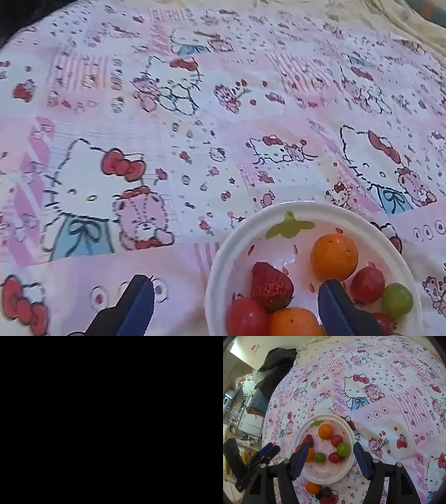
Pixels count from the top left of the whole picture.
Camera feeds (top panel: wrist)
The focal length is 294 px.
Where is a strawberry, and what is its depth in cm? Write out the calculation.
Pixel: (270, 286)
Opposite edges: (251, 277), (290, 300)
Apparent size = √((290 - 251)² + (300 - 277)²) = 45 px
Actual size ≈ 3.5 cm
Distance from the camera = focal length × actual size / apparent size = 294 × 3.5 / 45 = 22.9 cm
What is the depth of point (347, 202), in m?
0.28
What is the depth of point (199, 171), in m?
0.28
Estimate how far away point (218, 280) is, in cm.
21.0
